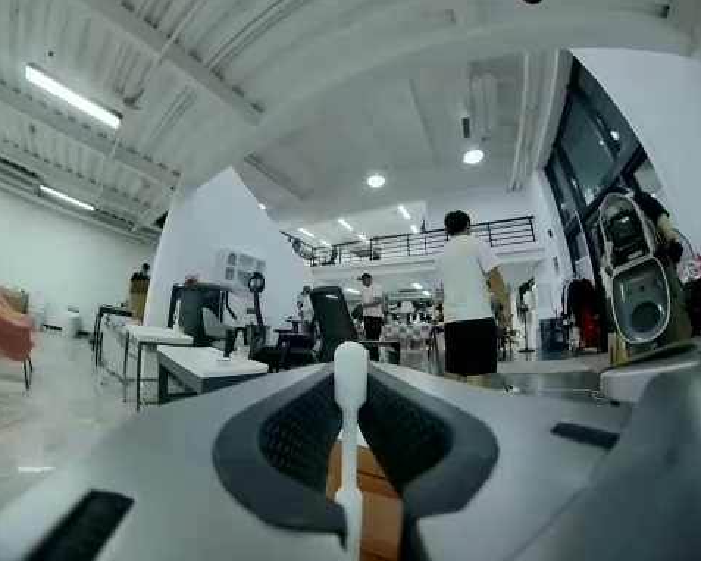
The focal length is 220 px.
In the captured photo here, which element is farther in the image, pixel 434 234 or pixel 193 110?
pixel 434 234

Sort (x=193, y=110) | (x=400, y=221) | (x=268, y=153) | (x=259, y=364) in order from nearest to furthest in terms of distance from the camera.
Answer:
(x=259, y=364)
(x=193, y=110)
(x=268, y=153)
(x=400, y=221)

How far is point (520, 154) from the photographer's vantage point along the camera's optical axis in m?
4.536

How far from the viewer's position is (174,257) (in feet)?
7.884

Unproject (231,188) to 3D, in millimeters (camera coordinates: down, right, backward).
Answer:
(-1824, -2428, -3934)

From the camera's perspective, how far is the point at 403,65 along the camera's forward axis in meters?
1.103

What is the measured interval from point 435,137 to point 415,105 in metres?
1.275

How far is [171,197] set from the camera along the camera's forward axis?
9.456 ft

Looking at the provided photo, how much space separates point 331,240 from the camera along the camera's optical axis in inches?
356.33

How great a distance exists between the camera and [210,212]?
3.525m

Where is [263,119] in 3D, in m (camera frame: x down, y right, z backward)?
(-1.474, -0.811, -1.658)

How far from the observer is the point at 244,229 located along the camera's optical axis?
423.9 centimetres

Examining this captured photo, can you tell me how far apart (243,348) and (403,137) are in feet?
22.171

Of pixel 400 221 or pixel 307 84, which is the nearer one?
pixel 307 84

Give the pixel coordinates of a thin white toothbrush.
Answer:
(351,438)

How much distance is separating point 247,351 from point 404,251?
22.816ft

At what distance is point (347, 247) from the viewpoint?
28.232ft

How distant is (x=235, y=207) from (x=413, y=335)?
400.6 centimetres
